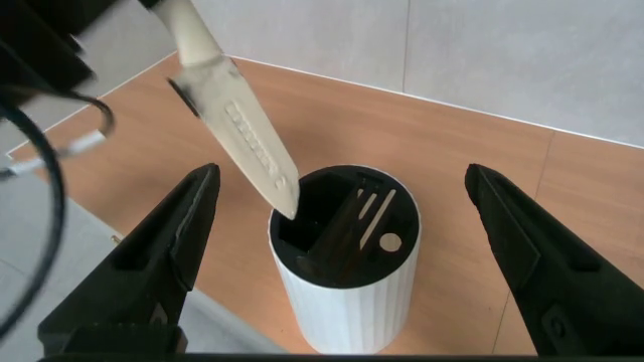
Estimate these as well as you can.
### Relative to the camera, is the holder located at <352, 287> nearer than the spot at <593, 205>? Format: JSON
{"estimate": true}

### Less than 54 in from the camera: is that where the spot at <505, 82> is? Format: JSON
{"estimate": true}

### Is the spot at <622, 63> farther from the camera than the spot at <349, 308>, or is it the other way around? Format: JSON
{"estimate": "spot at <622, 63>"}

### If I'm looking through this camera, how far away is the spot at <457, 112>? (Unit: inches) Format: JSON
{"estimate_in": 30.3}

